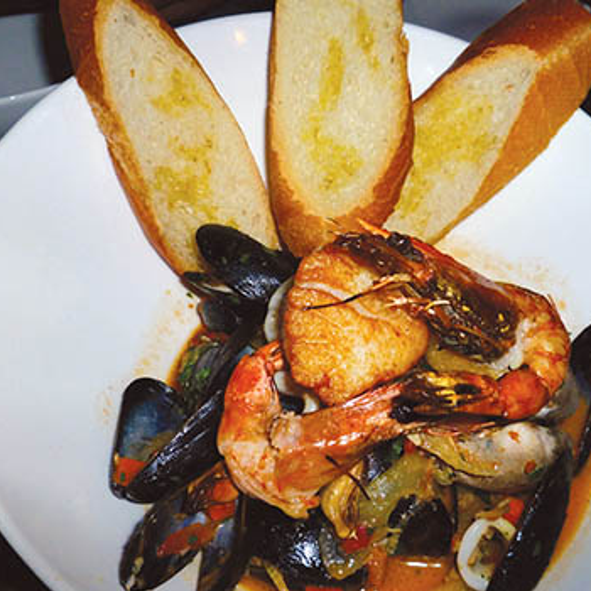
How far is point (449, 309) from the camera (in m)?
0.246
